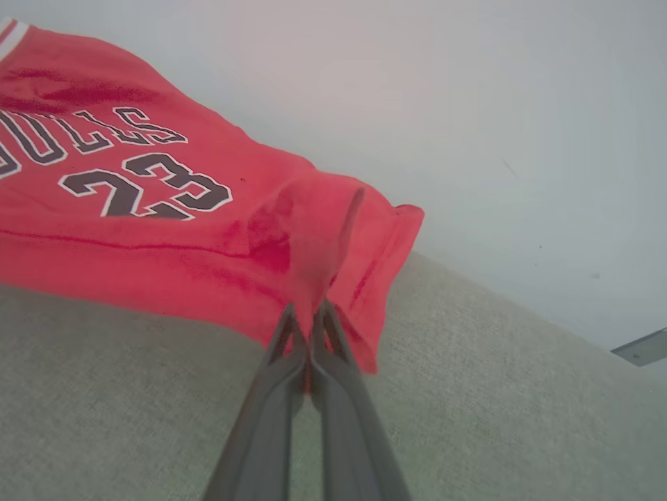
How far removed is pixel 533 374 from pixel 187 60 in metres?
0.462

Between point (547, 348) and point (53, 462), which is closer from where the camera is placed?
point (53, 462)

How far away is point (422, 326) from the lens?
0.248m

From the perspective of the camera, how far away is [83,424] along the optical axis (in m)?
0.153

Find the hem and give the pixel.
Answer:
(342, 229)

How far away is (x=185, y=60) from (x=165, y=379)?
14.73 inches

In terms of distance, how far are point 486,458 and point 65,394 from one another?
23.2 centimetres

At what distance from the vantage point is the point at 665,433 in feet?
0.822

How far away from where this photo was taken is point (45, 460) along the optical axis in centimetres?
14.0

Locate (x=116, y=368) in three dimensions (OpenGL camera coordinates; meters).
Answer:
(-0.117, -0.064, -0.172)

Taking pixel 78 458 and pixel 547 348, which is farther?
pixel 547 348

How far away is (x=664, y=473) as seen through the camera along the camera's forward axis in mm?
230

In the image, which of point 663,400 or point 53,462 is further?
point 663,400

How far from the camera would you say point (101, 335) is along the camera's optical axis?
18.0 cm

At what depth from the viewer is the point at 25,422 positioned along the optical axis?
0.146 meters

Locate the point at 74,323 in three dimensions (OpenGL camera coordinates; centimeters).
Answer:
(-14.8, -4.2, -17.9)

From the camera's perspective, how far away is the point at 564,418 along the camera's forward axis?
0.234 metres

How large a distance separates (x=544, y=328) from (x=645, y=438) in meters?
0.092
